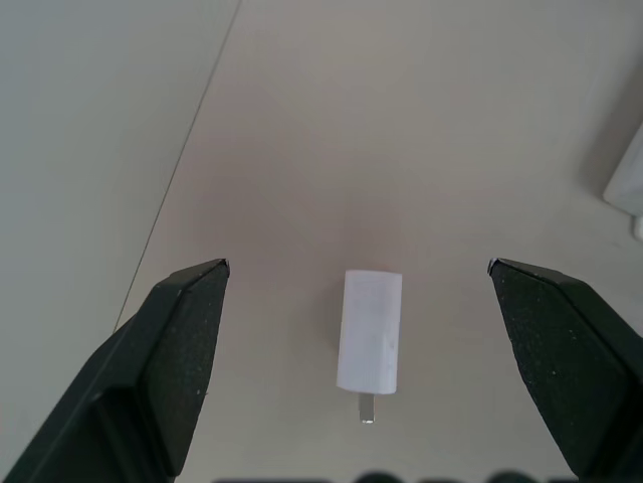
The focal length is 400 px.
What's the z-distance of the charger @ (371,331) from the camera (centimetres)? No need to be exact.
about 15 centimetres
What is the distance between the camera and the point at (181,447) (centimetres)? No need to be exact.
about 7 centimetres
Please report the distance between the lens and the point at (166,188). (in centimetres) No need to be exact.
about 24 centimetres
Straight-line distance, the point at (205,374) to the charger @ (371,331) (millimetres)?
about 78 millimetres
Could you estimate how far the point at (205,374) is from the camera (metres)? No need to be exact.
about 0.08 metres
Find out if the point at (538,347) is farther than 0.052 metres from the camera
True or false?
true
